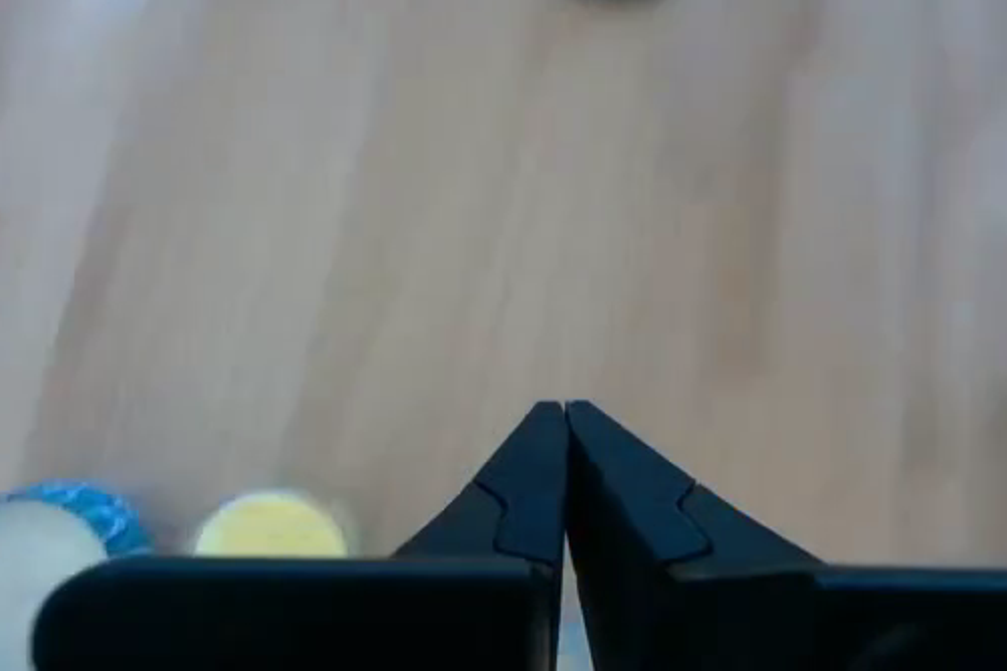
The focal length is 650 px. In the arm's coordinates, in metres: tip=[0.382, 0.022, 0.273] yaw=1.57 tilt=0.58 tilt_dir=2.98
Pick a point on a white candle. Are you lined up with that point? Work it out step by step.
White candle: at (1, 581)
Where the gripper would land: (471, 454)
Error right in the picture ~ -0.146 m
Error up in the picture ~ -0.038 m
Picture right, in the arm's axes = (cos(yaw), sin(yaw)) = (cos(1.57), sin(1.57)) = (0.001, 1.000)
Picture up, in the arm's axes = (-sin(yaw), cos(yaw)) = (-1.000, 0.001)
Move = error right * picture right + error up * picture up = -0.146 * (0.001, 1.000) + (-0.038) * (-1.000, 0.001) = (0.038, -0.146) m
Goal = tip + move = (0.382, 0.022) + (0.038, -0.146) = (0.420, -0.124) m
Length of the move = sqrt(0.038**2 + (-0.146)**2) = 0.151 m
Lined up (within 0.02 m)? 0.151 >= 0.02, so no
